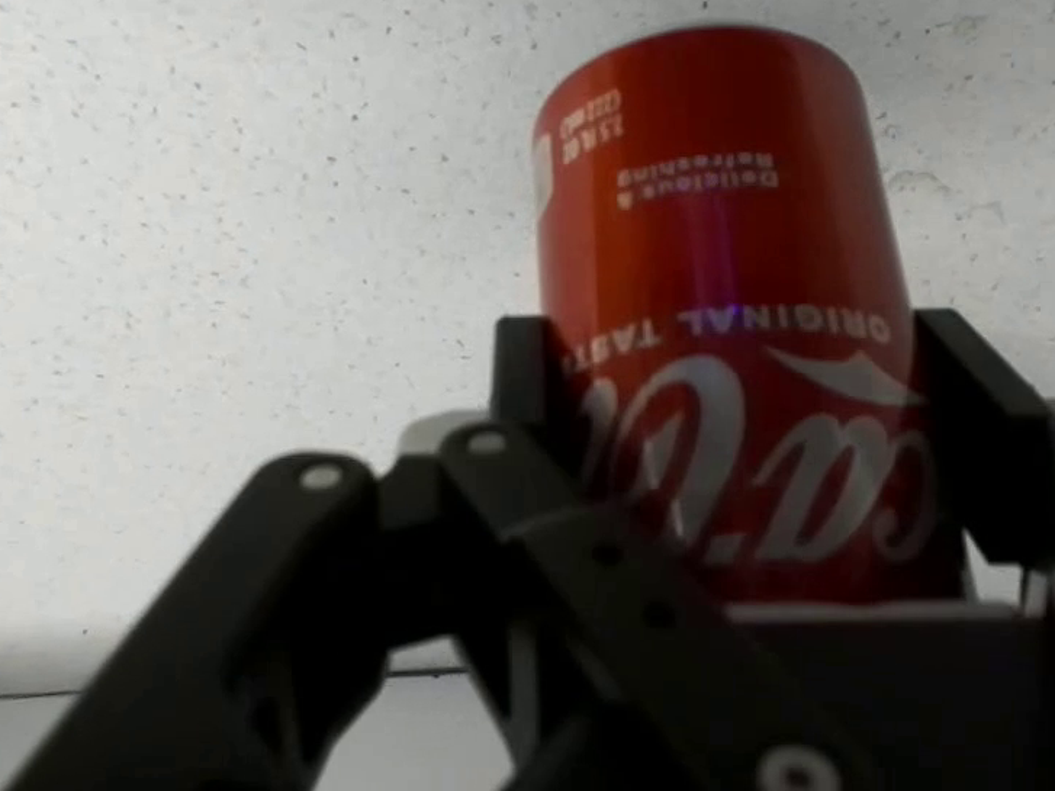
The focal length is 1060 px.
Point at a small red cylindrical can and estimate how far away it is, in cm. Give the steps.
Position in the image: (727, 306)
Endpoints: (563, 369), (906, 294)
Size in the image = sqrt((906 - 563)^2 + (369 - 294)^2) = 351 px
Real size ≈ 5.1 cm
Depth = focal length * real size / size in the image = 1060 * 5.1 / 351 = 15.4 cm
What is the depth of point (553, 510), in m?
0.108
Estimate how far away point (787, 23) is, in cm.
32.1
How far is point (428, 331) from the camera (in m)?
0.419
